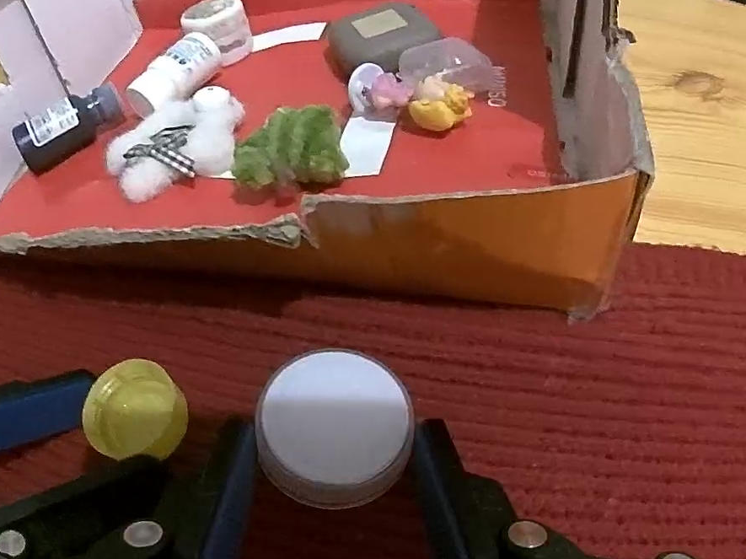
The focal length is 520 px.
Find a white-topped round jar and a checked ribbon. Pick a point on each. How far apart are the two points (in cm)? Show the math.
White-topped round jar: pixel (333, 431), depth ~ 11.8 cm
Checked ribbon: pixel (175, 148), depth ~ 18.9 cm
Gap across the image ~ 10.8 cm
Depth gap = 18.9 - 11.8 = 7.1 cm
Distance = sqrt(gap across the image**2 + depth gap**2) = sqrt(10.8**2 + 7.1**2) = 12.9 cm
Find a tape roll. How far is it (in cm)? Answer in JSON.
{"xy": [217, 18], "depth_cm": 23.3}
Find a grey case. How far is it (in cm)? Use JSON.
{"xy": [382, 34], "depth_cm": 21.1}
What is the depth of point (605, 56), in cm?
13.2
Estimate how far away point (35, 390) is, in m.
0.132
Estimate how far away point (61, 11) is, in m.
0.241
